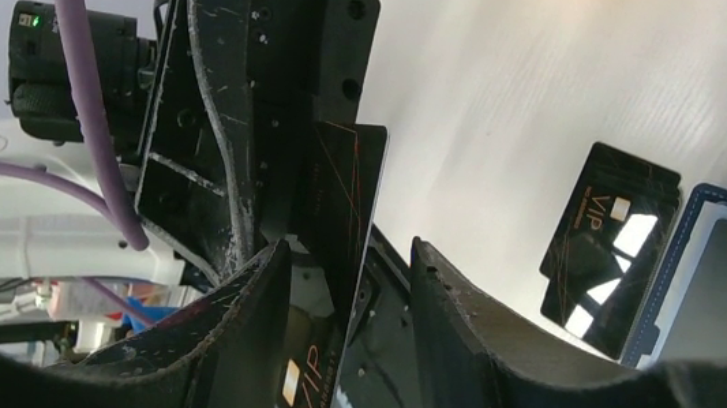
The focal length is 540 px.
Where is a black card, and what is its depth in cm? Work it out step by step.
Location: (618, 216)
Opposite edges: (571, 330), (643, 159)
Size in pixels = sqrt((643 - 571)**2 + (330 - 159)**2) = 186 px
Physical size ~ 10.1 cm
Depth = focal length * physical size / size in pixels = 540 * 10.1 / 186 = 29.3 cm
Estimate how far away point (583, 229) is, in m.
0.30
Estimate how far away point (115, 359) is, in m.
0.07
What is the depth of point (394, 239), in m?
0.45
